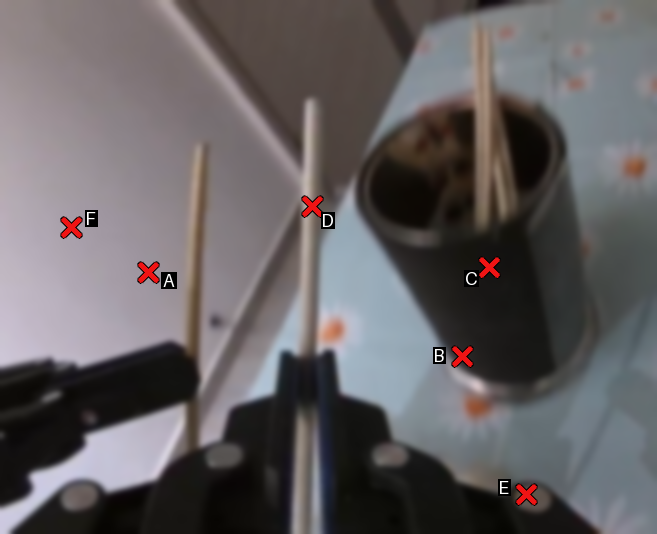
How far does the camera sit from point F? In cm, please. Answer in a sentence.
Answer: The camera is 123.8 cm from point F.
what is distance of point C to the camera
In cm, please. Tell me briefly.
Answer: Depth: 18.7 cm.
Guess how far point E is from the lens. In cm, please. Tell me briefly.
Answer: 7.1 cm or so.
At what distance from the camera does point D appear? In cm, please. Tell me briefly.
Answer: Approximately 12.7 cm.
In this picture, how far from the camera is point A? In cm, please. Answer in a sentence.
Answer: The depth is 146.4 cm.
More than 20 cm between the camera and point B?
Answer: yes
